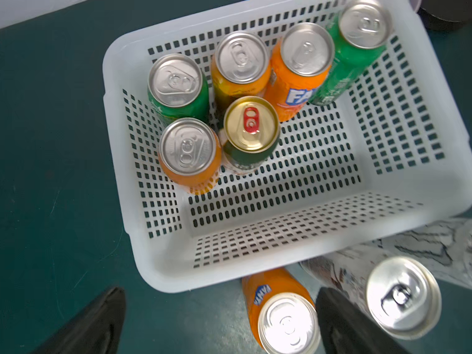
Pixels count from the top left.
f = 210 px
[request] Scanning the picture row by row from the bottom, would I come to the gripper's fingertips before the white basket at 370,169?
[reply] Yes
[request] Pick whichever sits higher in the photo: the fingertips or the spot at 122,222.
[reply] The spot at 122,222
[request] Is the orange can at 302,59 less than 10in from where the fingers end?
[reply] Yes
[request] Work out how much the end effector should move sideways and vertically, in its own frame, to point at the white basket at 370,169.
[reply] Right: 8.3in, down: 1.2in
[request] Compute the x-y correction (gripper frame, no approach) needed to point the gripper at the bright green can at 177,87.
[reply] Left: 1.7in, up: 2.8in
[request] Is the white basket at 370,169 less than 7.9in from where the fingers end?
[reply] No
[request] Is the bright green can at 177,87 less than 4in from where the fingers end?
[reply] No
